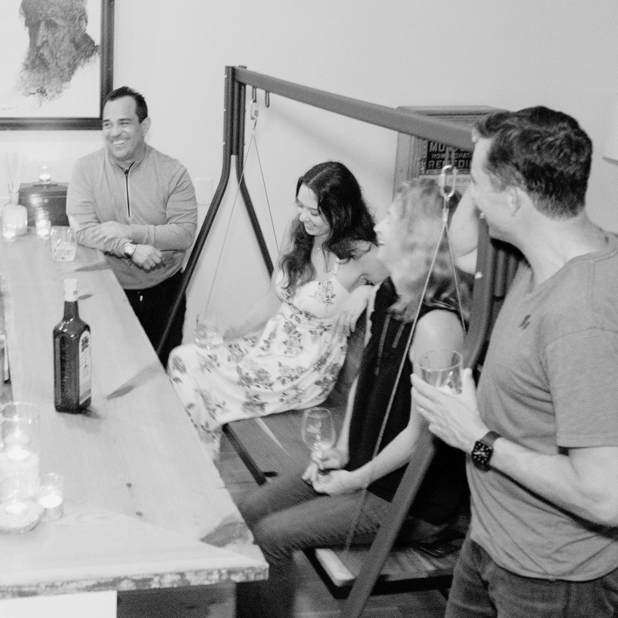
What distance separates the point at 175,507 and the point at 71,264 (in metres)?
1.69

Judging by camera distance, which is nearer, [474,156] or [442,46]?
[474,156]

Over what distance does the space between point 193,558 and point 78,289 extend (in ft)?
5.04

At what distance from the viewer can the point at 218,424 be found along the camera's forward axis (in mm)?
2555

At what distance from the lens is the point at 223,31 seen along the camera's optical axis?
3668mm

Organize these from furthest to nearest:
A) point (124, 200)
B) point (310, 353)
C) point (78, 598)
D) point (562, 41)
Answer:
point (562, 41) > point (124, 200) > point (310, 353) > point (78, 598)

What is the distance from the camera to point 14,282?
2.56 meters

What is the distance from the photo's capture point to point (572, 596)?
134 cm

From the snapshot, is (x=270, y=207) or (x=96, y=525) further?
(x=270, y=207)

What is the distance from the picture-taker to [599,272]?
1232mm

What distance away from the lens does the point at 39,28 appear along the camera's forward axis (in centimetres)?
343

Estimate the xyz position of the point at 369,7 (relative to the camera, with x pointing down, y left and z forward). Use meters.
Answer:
(-1.42, -0.28, 3.81)

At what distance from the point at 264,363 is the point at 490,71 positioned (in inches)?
87.8

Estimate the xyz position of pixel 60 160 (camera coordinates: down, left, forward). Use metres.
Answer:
(-0.66, 1.11, 3.63)

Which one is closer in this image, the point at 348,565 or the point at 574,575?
the point at 574,575

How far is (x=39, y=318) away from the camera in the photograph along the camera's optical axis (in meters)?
2.27

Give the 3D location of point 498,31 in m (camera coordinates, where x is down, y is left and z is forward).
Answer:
(-1.37, -0.93, 3.99)

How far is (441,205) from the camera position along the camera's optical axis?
5.89 ft

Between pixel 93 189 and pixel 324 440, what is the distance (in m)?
1.73

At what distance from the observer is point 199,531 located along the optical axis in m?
1.32

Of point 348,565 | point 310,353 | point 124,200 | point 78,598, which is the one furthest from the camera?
point 124,200

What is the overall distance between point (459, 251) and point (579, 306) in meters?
0.57

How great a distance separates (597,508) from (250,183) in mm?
2886
